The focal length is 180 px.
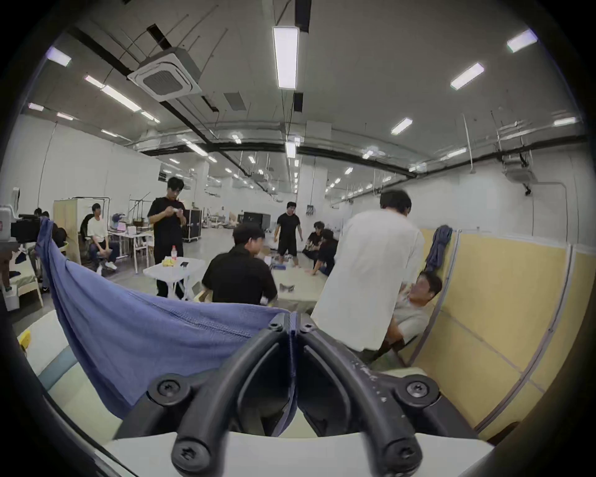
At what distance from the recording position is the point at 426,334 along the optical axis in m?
1.11

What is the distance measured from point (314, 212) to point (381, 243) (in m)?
5.63

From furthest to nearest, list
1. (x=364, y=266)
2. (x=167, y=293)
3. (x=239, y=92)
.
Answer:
1. (x=239, y=92)
2. (x=167, y=293)
3. (x=364, y=266)

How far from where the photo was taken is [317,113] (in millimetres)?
5328

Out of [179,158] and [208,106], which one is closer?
[208,106]

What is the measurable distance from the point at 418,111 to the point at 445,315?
598.5 cm

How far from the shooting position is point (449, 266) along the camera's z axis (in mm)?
1060

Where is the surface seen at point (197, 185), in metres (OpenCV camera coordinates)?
(-4.321, -2.303, 6.532)

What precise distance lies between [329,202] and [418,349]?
22.790 feet

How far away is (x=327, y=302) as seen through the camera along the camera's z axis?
2.618 ft

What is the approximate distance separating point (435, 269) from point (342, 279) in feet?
3.50

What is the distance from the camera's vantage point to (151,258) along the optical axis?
10.326 ft

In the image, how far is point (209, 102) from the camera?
455.4cm

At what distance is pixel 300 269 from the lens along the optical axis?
2.83 metres

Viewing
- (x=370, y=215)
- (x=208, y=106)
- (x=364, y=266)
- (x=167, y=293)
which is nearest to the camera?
(x=364, y=266)

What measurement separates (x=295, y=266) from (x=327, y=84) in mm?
4960

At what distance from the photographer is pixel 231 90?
13.189 ft

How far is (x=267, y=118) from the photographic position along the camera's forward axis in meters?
5.73

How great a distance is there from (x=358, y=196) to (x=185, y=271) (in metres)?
7.32

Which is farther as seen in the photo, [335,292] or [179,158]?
[179,158]

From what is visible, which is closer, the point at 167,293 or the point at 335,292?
the point at 335,292

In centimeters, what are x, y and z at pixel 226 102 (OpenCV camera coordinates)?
(-253.0, -482.8, 467.9)

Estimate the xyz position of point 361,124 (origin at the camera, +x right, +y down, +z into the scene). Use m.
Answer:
(2.387, -4.341, 5.470)
